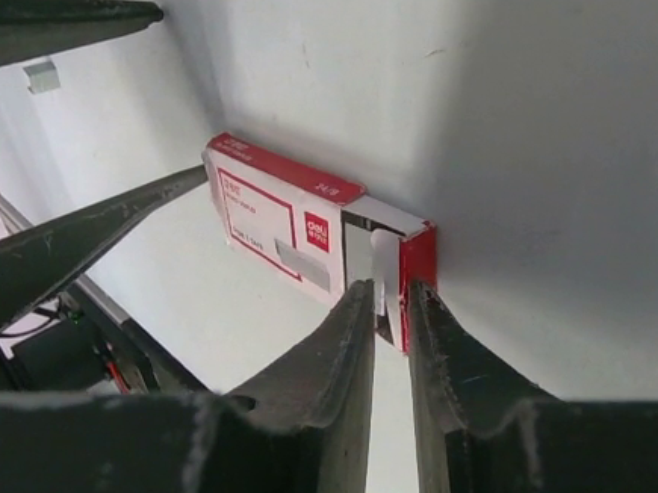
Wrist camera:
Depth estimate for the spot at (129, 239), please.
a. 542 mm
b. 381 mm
b
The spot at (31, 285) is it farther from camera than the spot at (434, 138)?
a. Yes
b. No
a
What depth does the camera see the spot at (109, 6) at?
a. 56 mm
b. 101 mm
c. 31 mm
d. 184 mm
d
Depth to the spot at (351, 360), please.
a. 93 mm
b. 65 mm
a
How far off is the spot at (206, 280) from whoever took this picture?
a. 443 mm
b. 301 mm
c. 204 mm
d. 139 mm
b
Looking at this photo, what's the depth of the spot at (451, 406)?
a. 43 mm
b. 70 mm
b
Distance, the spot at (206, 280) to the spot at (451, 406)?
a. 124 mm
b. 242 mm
b
